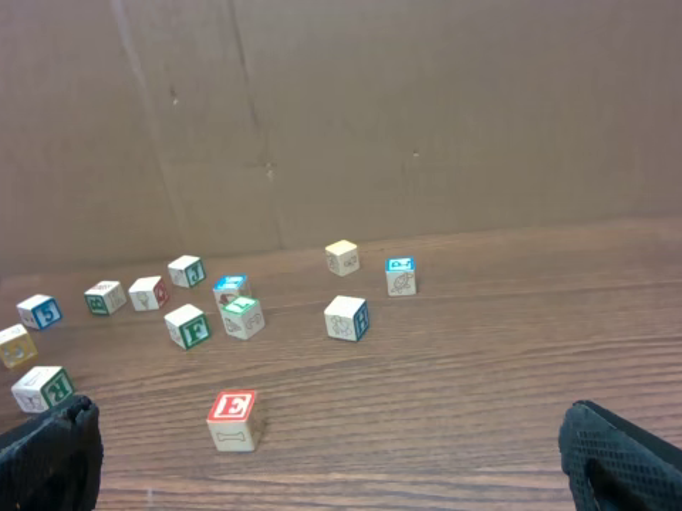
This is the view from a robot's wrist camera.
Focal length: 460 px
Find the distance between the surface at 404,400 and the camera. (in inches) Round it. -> 14
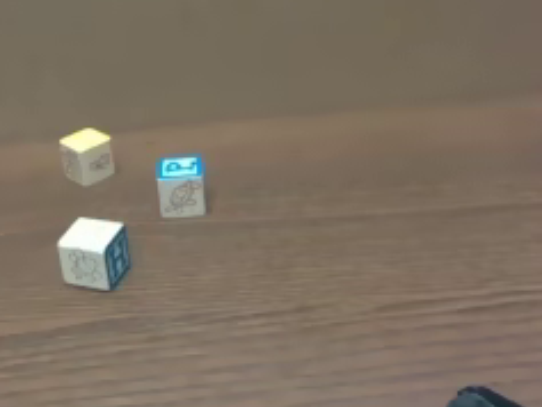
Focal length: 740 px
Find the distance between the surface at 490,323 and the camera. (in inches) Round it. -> 16
